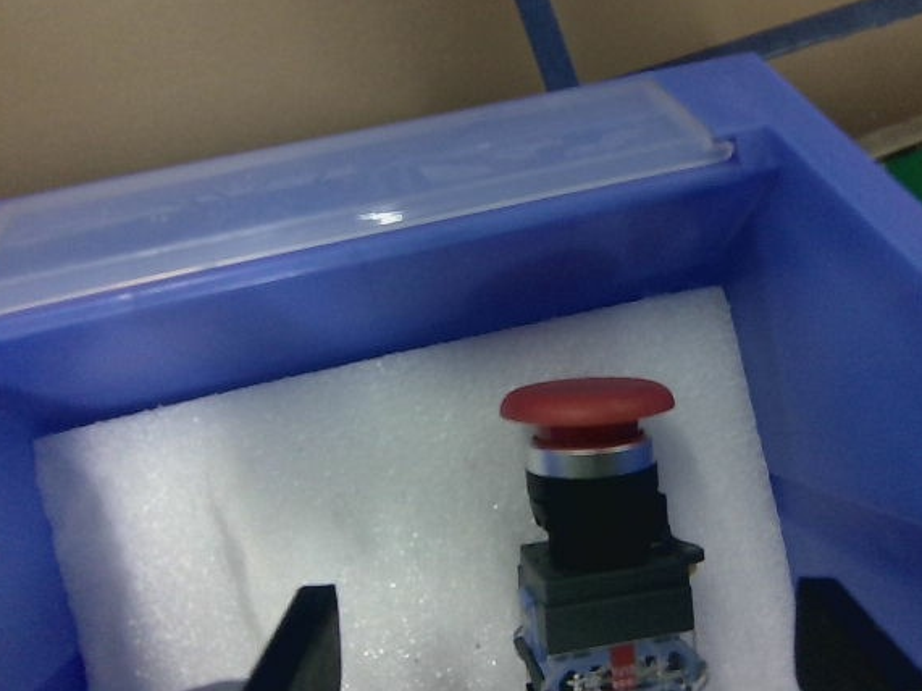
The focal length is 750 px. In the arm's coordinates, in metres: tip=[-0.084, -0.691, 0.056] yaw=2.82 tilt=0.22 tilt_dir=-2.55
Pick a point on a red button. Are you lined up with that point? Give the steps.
Red button: at (593, 501)
Spot straight below the gripper: (561, 602)
Gap right in the image ~ 0.007 m
Gap up in the image ~ 0.021 m
Image right, in the arm's axes = (cos(yaw), sin(yaw)) = (cos(2.82), sin(2.82)) = (-0.949, 0.316)
Image up, in the arm's axes = (-sin(yaw), cos(yaw)) = (-0.316, -0.949)
Move = gap right * image right + gap up * image up = 0.007 * (-0.949, 0.316) + 0.021 * (-0.316, -0.949) = (-0.013, -0.018) m
Target = tip + move = (-0.084, -0.691) + (-0.013, -0.018) = (-0.097, -0.709) m
Length of the move = sqrt((-0.013)**2 + (-0.018)**2) = 0.022 m
Lined up (within 0.02 m)? 0.022 >= 0.02, so no
